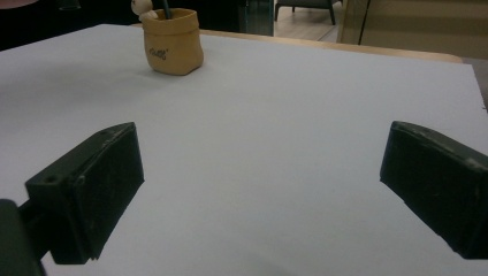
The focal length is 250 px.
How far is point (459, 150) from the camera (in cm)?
6.5
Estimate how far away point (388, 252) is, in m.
0.144
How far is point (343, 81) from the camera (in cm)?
32.0
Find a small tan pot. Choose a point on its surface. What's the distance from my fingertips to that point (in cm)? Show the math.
Where the fingertips would meet: pixel (263, 152), depth ≈ 11.2 cm
Small tan pot: pixel (173, 40), depth ≈ 33.6 cm
Ahead = object depth - fingertip depth = 33.6 - 11.2 = 22.4 cm
Right of the fingertips ≈ -10.4 cm
Down from the fingertips ≈ -13.7 cm
Distance = √(ahead² + right² + down²) = √(22.4² + (-10.4)² + (-13.7)²) = 28.2 cm
